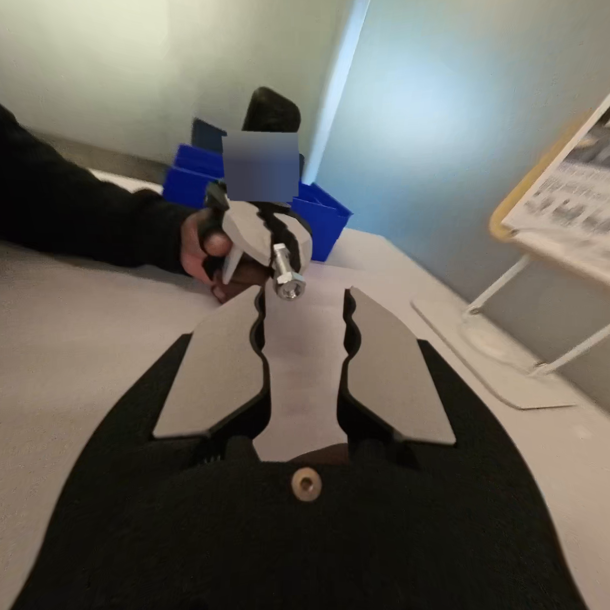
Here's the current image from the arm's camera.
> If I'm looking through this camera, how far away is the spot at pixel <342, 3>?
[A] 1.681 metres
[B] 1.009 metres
B
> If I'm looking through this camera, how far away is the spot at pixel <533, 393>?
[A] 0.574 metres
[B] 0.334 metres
B
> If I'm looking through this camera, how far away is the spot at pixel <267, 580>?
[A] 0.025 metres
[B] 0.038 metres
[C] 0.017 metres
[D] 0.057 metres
B
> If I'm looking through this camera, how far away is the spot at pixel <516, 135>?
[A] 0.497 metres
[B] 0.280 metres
A
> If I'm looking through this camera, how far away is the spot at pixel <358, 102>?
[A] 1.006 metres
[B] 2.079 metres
A
